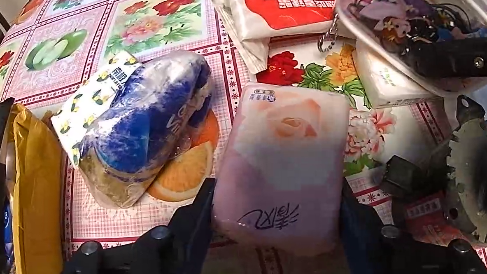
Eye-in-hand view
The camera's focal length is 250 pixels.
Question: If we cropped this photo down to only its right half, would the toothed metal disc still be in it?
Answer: Yes

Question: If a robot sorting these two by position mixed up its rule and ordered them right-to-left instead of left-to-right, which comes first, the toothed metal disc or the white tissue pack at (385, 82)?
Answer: The toothed metal disc

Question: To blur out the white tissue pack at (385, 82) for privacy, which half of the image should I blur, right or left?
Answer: Right

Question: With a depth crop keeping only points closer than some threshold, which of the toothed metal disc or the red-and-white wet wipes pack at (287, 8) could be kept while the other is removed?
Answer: The toothed metal disc

